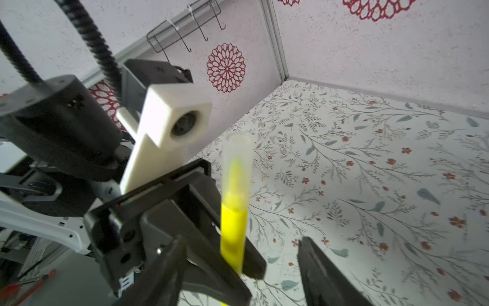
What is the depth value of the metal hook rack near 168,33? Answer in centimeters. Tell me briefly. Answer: Close to 52.7 centimetres.
